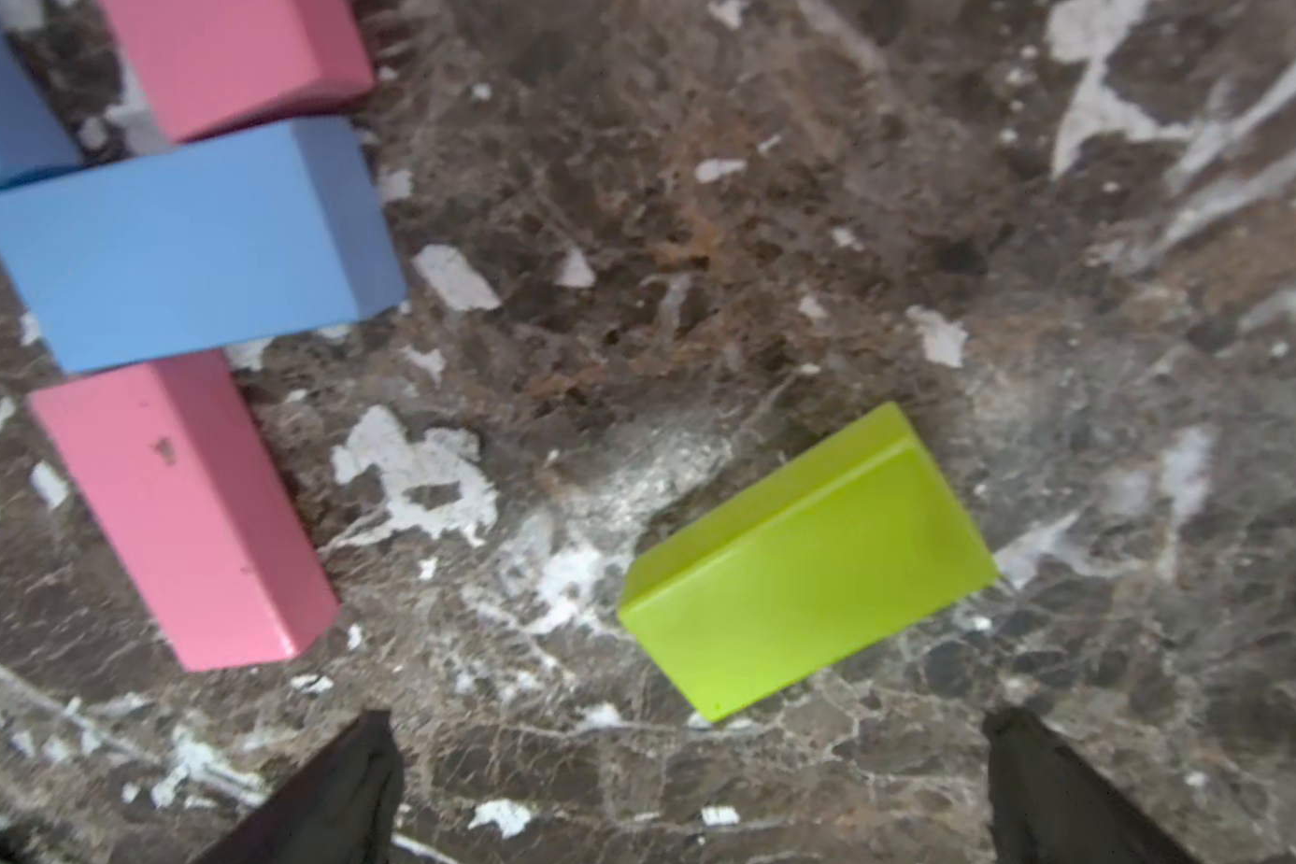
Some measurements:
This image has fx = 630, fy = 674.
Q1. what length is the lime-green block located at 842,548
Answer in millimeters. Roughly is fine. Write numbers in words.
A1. fifty-nine millimetres

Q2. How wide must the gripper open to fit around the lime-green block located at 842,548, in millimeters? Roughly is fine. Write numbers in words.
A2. thirty-two millimetres

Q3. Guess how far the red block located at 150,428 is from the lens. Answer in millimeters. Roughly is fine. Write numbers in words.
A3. one hundred twelve millimetres

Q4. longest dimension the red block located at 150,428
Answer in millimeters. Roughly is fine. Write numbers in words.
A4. fifty-nine millimetres

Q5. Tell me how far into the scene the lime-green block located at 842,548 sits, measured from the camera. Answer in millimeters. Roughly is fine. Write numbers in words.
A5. one hundred three millimetres

